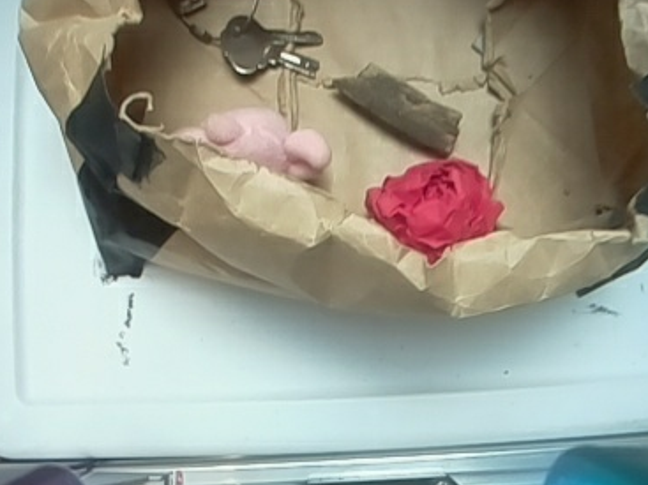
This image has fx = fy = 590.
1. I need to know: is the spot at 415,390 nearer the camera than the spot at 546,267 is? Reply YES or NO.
NO
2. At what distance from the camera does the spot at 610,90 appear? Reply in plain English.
It's 289mm away.
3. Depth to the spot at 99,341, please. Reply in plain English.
296mm or so.
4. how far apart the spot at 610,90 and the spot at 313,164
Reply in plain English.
The distance is about 150mm.
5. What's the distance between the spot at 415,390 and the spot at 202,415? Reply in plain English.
Around 110mm.
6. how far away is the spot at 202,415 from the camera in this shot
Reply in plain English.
289mm, roughly.
